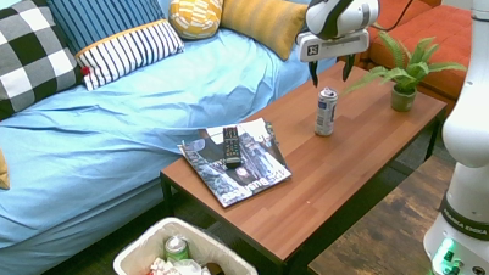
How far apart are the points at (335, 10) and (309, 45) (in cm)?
23.7
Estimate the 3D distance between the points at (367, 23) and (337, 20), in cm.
10.5
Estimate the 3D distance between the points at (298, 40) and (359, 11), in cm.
21.0
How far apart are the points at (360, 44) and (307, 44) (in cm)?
15.3
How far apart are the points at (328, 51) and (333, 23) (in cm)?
22.4
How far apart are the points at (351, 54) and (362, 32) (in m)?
0.08
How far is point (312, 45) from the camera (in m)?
1.27
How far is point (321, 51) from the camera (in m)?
1.28
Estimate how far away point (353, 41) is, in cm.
129.0
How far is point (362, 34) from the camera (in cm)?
128.1
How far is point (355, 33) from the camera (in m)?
1.26
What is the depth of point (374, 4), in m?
1.11
